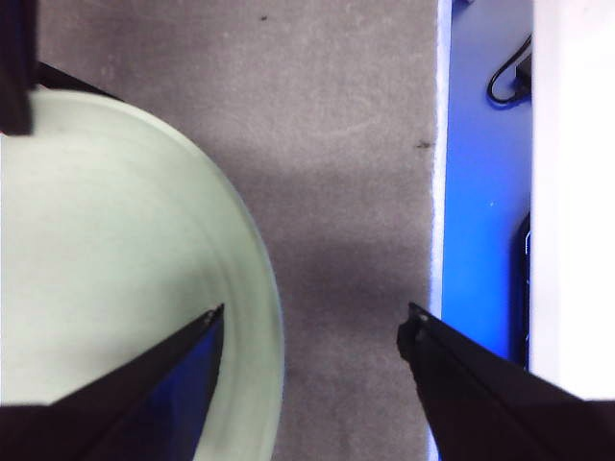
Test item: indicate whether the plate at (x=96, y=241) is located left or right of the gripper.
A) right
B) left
B) left
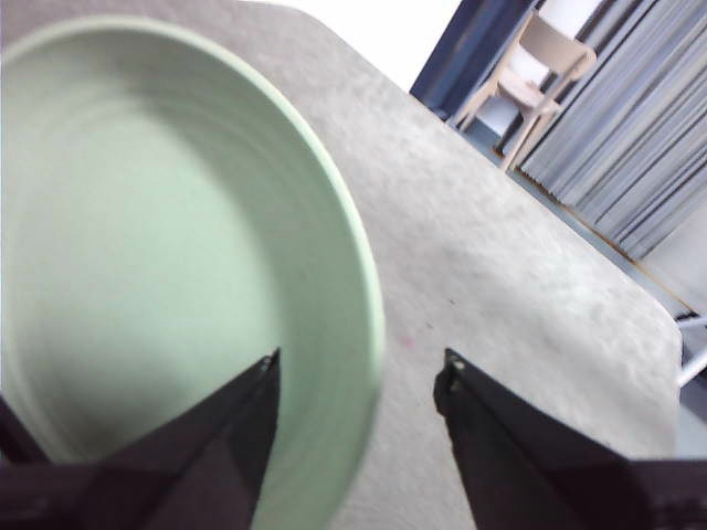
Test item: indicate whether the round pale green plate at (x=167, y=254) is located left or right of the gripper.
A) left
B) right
A) left
